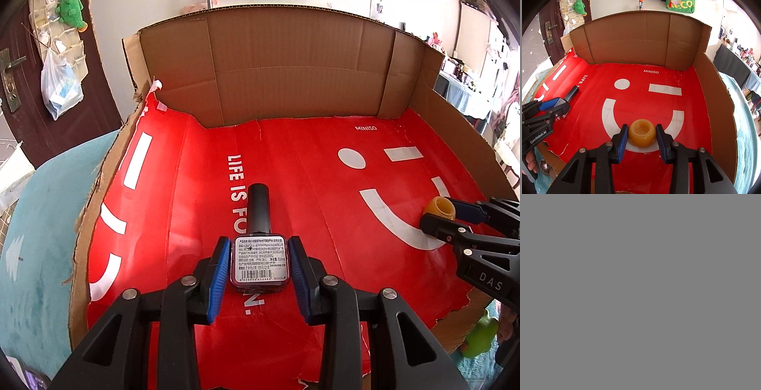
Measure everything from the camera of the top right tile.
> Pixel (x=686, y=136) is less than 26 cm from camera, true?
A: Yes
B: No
A
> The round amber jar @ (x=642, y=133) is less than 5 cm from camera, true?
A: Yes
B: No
B
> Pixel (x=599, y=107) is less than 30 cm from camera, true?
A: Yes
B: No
A
